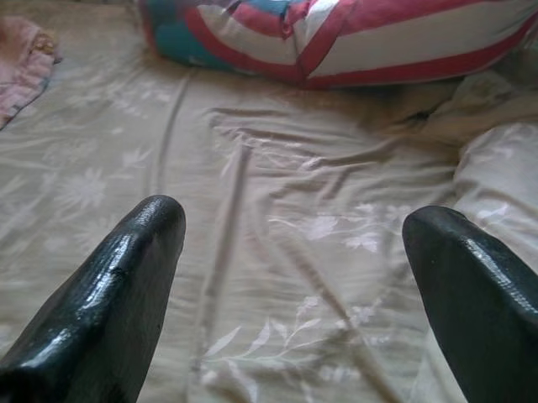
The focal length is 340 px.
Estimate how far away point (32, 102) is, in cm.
71.4
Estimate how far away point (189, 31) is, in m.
0.789
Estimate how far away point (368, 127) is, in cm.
69.4
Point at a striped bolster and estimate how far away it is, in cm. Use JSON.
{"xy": [370, 38], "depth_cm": 62.8}
